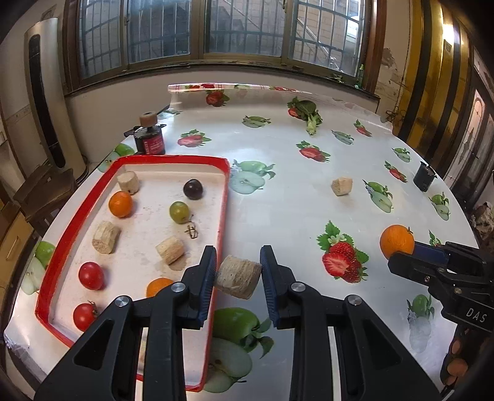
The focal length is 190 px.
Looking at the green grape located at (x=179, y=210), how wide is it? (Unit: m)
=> 0.025 m
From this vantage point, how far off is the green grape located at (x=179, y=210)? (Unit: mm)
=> 222 mm
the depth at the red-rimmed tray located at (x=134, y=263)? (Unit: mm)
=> 187 mm
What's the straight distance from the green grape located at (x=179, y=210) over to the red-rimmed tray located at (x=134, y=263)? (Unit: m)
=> 0.084 m
